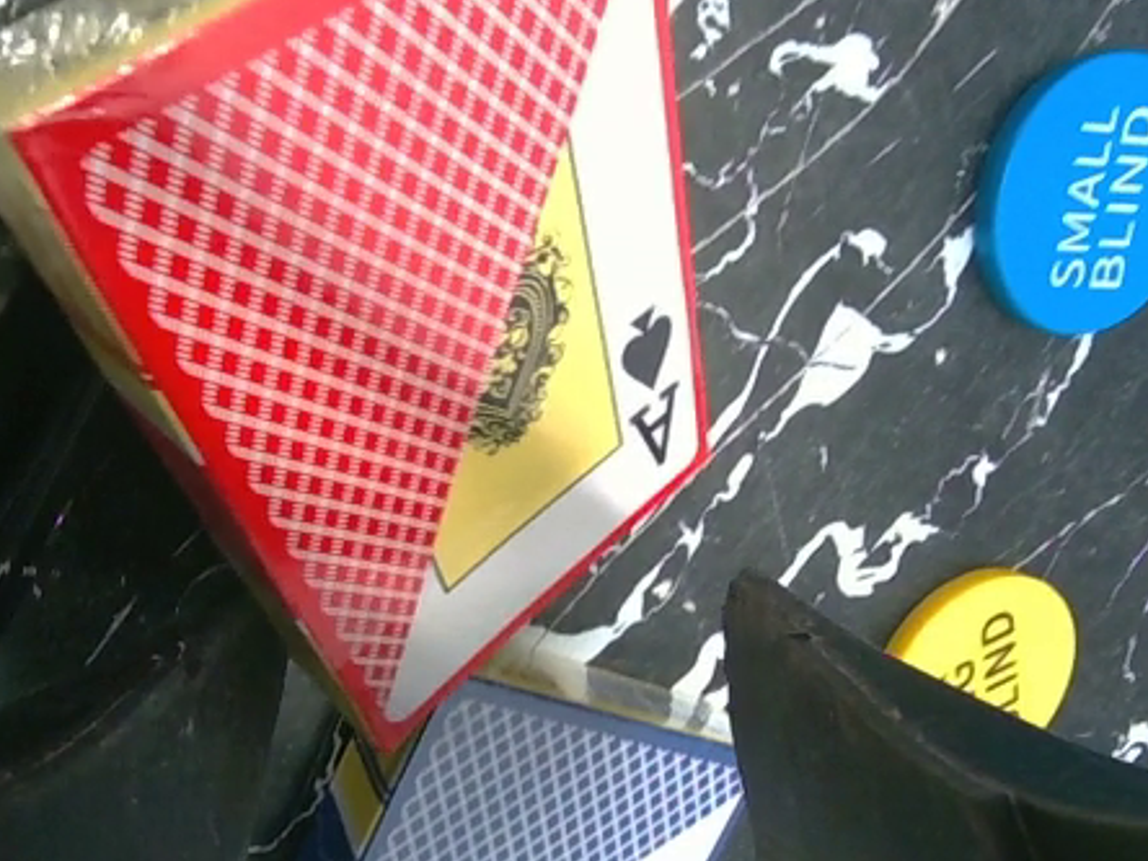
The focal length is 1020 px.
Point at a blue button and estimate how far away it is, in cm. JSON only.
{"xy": [1097, 166], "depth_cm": 18.0}
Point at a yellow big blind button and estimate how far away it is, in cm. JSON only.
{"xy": [994, 634], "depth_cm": 20.8}
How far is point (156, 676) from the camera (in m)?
0.100
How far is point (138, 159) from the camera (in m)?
0.073
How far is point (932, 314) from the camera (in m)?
0.184
